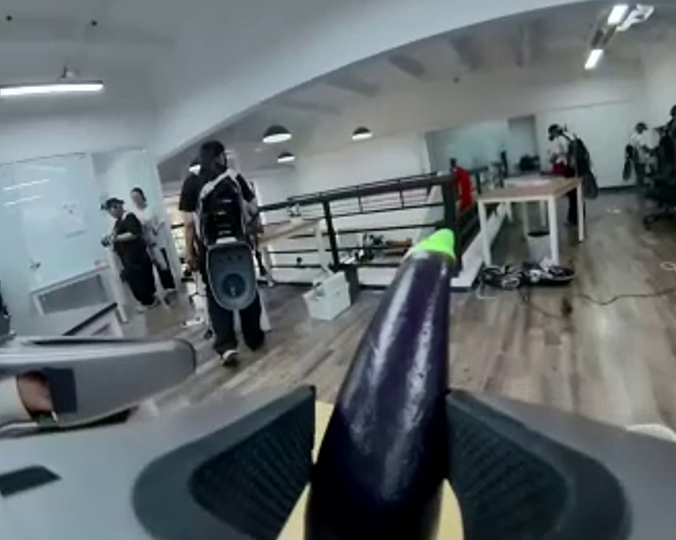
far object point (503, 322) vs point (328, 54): Point (328, 54)
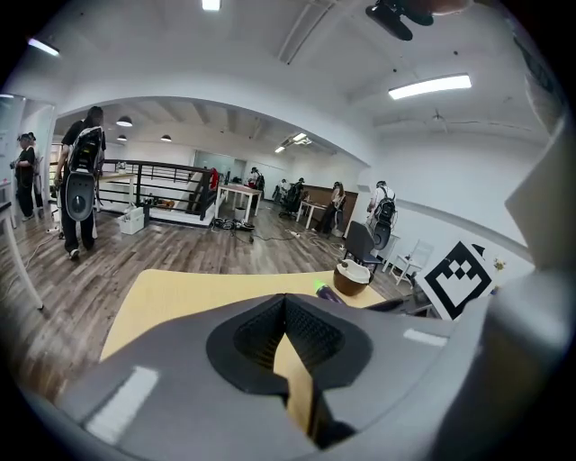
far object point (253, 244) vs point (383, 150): Point (383, 150)
